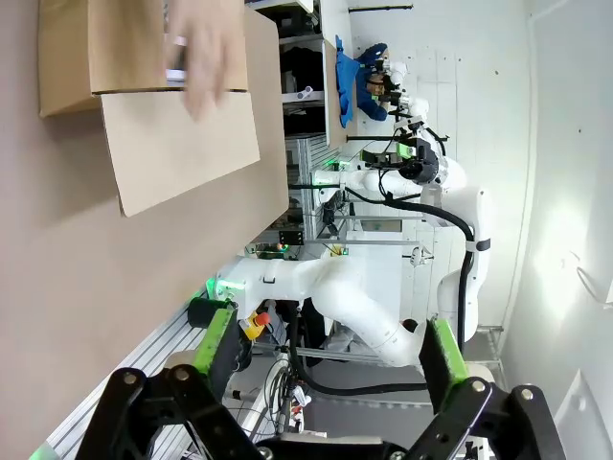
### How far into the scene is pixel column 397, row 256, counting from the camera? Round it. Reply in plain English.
The distance from the camera to pixel column 397, row 256 comes out to 2.0 m.

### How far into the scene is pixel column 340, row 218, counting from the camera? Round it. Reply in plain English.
The distance from the camera to pixel column 340, row 218 comes out to 2.4 m.

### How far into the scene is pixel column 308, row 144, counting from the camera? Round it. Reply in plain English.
The distance from the camera to pixel column 308, row 144 comes out to 1.9 m.

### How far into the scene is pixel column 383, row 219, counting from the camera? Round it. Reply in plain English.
The distance from the camera to pixel column 383, row 219 comes out to 2.6 m.

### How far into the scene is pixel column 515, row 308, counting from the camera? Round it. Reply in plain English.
The distance from the camera to pixel column 515, row 308 comes out to 3.3 m.

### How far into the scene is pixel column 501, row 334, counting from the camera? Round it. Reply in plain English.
The distance from the camera to pixel column 501, row 334 comes out to 3.5 m.

